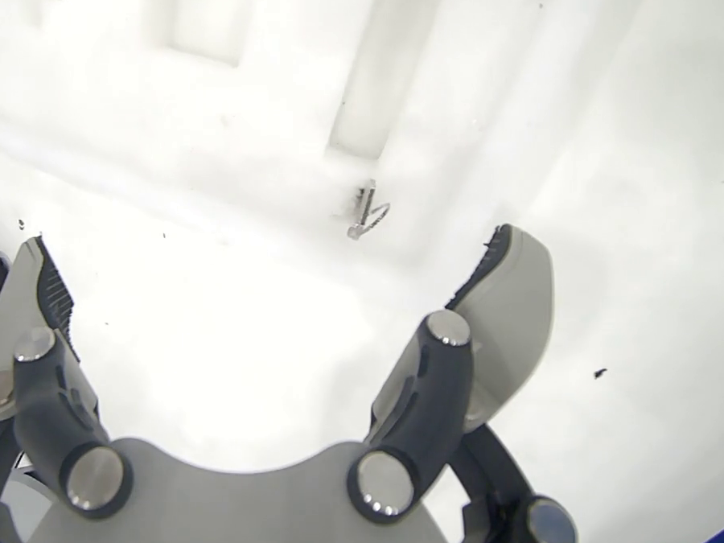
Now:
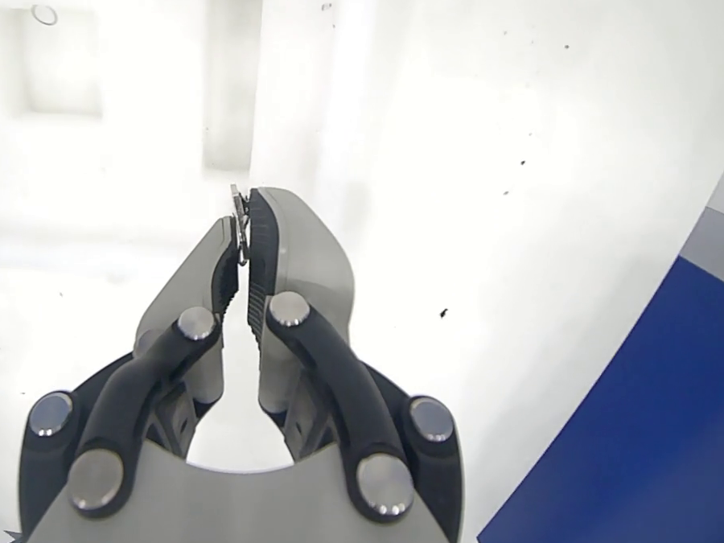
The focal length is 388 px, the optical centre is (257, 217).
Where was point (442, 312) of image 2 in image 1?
[597, 373]
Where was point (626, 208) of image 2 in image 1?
out of view
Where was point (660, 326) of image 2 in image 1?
out of view
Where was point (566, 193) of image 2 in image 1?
out of view
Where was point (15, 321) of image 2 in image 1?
[116, 251]
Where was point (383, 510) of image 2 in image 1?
on the gripper
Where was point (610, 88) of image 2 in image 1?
out of view
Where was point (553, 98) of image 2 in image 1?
out of view
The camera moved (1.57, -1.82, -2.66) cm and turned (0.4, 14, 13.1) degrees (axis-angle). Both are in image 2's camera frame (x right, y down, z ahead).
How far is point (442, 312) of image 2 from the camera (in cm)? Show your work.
Same point in image 1: (597, 373)
Lens distortion: too large to triangulate
Estimated depth ≈ 26.2 cm
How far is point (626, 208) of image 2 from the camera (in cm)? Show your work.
Same point in image 1: out of view, so can't triangulate
Estimated depth ≈ 22.7 cm
